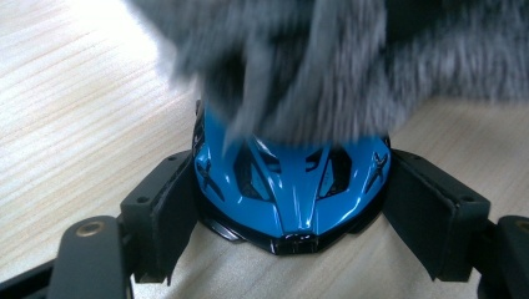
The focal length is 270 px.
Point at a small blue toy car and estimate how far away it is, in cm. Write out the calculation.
Pixel: (285, 196)
Edges: (194, 169), (380, 206)
Apparent size = sqrt((380 - 194)^2 + (206 - 169)^2) = 190 px
Physical size: about 6.0 cm
Depth = focal length * physical size / apparent size = 270 * 6.0 / 190 = 8.5 cm
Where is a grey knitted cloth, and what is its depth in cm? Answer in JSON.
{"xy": [306, 72], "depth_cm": 4.4}
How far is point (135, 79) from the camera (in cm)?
13.8
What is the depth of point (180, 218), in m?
0.075
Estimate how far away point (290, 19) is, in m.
0.042
